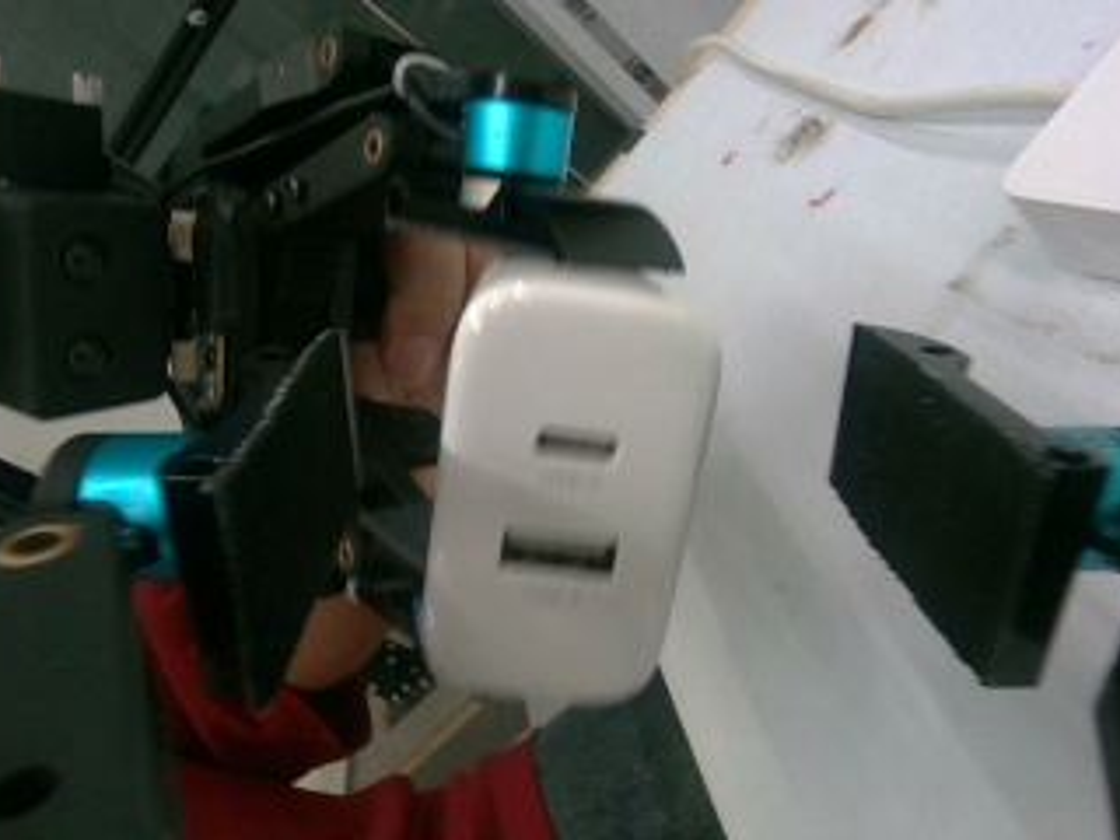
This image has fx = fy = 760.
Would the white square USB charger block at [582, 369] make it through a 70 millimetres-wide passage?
yes
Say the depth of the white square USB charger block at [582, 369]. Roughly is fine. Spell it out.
eighty-four millimetres
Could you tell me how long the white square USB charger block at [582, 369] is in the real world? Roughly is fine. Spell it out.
fifty-two millimetres
